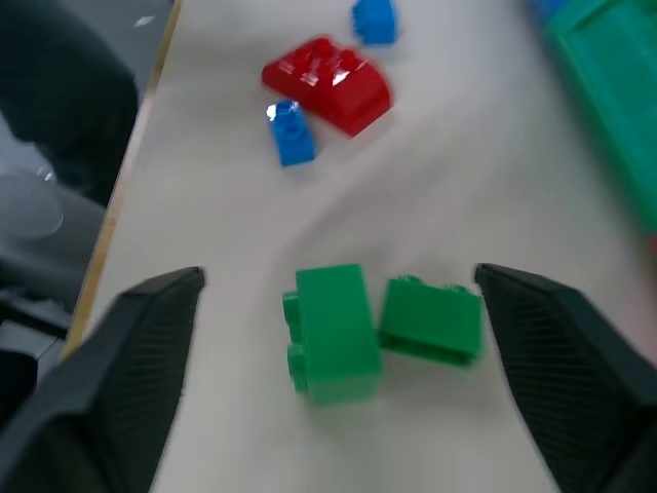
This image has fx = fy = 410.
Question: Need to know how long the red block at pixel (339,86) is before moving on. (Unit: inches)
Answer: The span of the red block at pixel (339,86) along its longest direction is 2.1 inches.

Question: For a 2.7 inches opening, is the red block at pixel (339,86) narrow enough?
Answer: yes

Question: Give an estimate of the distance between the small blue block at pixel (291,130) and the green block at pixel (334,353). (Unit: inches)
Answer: The segment joining the small blue block at pixel (291,130) and the green block at pixel (334,353) has a length of 4.3 inches.

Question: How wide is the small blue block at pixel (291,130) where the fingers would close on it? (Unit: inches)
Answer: To grasp the small blue block at pixel (291,130), the gripper must open about 0.6 inches.

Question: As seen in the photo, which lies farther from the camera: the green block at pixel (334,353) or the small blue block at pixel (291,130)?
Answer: Given the green block at pixel (334,353) and the small blue block at pixel (291,130), the farther one from the lens is the small blue block.

